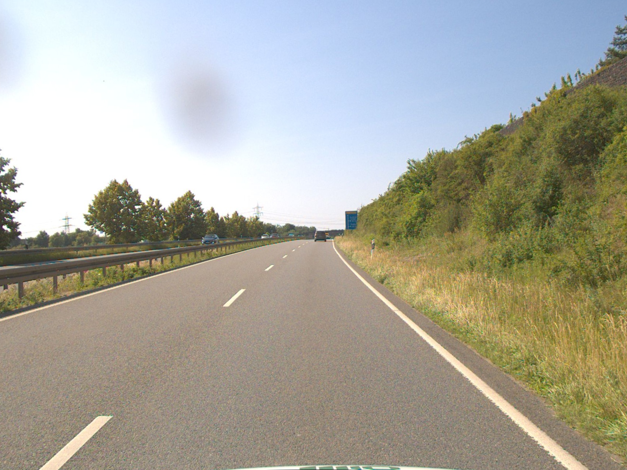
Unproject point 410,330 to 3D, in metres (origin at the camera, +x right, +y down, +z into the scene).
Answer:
(1.56, 1.47, 10.20)

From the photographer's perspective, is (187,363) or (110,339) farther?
(110,339)

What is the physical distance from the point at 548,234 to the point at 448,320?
816cm

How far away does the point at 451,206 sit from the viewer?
1193 inches

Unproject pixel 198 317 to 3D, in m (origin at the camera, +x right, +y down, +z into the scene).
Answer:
(-2.12, 1.43, 11.61)

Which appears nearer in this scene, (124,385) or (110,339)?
(124,385)

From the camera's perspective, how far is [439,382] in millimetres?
6619

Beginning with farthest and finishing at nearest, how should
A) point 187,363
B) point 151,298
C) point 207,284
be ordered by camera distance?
point 207,284
point 151,298
point 187,363

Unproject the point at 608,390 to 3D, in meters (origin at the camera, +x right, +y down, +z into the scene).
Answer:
(2.52, 1.27, 5.40)

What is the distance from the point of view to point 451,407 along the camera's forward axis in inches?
226

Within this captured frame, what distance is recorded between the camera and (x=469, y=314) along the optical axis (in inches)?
406

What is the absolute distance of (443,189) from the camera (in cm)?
3419

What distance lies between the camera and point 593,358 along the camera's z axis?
6273mm

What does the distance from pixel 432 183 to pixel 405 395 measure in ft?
102

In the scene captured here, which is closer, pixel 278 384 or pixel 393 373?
pixel 278 384

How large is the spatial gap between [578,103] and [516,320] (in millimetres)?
14422

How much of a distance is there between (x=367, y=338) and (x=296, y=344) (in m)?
1.18

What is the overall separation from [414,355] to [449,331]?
212cm

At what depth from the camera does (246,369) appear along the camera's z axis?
713 cm

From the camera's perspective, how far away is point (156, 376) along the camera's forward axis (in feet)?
22.4

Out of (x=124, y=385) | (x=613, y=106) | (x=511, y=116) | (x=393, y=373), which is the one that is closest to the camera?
(x=124, y=385)

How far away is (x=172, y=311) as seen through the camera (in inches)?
483

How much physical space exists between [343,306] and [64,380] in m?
7.66
